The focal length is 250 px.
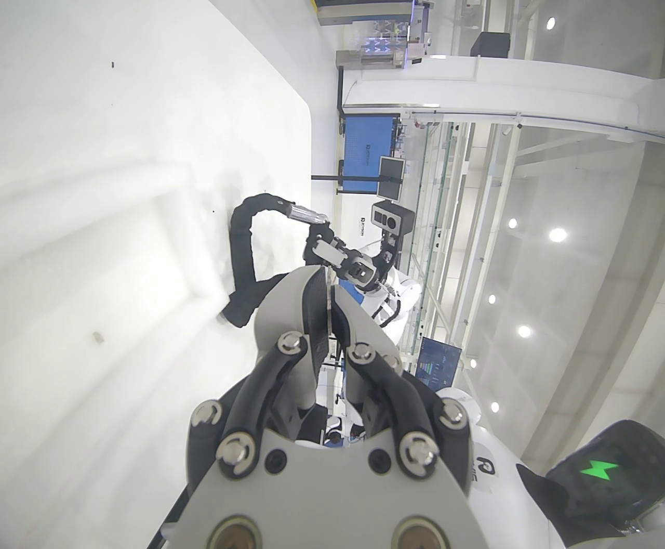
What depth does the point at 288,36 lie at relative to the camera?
2083mm

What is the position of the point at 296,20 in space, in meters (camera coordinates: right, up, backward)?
(-0.281, 2.483, -2.195)

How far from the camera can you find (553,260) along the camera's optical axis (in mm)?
3672

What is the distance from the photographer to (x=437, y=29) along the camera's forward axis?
11.459 feet

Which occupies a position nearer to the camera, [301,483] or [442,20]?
[301,483]

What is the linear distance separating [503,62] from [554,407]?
502.0cm

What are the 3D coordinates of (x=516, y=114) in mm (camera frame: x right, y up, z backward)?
(2578, 2291, -3162)

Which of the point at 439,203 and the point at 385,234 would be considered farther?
the point at 439,203

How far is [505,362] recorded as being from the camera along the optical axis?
4428mm

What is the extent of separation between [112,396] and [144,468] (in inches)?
4.57

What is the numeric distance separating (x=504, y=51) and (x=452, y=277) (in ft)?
13.097

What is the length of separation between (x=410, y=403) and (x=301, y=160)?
0.727m

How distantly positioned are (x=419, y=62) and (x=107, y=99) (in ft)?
15.135

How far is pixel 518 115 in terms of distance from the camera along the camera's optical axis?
10.437ft

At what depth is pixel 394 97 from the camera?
353.1cm

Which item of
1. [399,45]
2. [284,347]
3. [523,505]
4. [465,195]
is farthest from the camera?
[465,195]

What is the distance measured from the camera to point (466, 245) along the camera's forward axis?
206.74 inches

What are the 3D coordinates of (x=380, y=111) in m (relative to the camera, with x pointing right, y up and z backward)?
(0.819, 2.620, -3.707)

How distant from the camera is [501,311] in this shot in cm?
461.0

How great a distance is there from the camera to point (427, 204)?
5.044 meters

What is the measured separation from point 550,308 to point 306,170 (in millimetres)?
4639

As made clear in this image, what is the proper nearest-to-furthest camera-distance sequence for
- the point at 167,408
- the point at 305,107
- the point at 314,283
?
the point at 314,283
the point at 167,408
the point at 305,107

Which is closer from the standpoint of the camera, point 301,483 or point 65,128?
point 301,483
